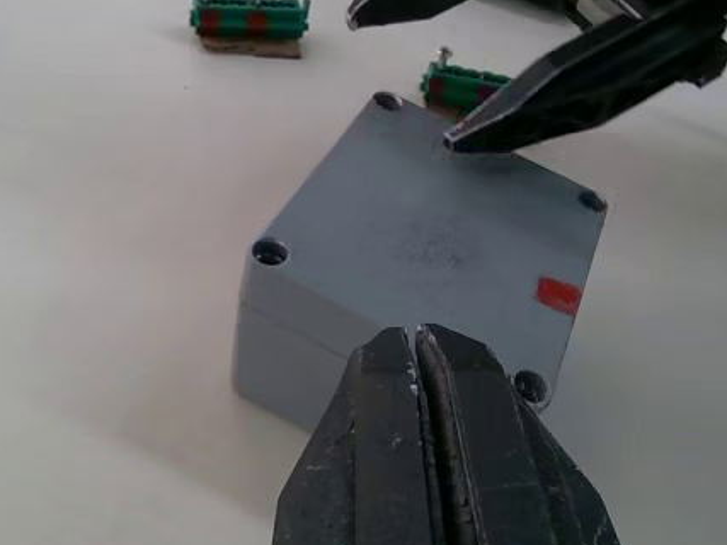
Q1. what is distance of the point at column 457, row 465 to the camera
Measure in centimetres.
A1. 6.4

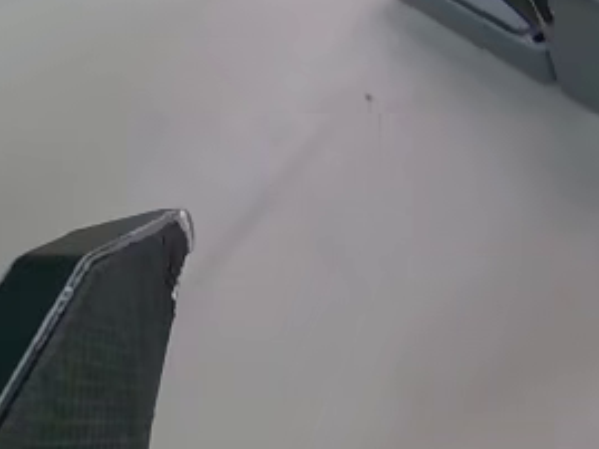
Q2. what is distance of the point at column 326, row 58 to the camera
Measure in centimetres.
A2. 30.4

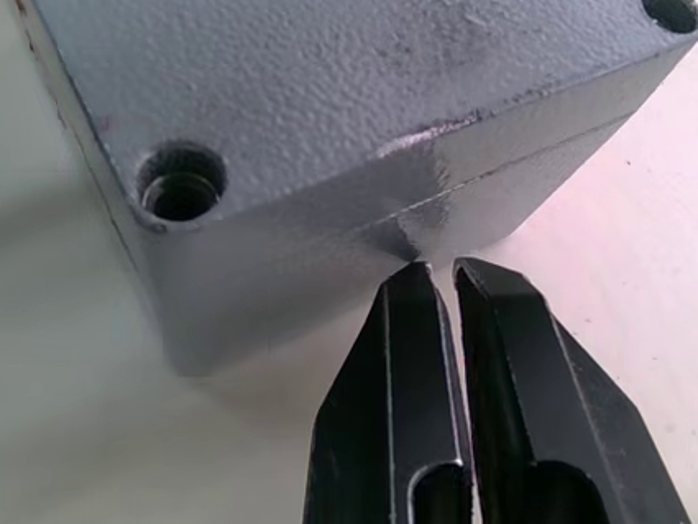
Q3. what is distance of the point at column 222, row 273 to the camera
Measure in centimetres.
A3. 6.8

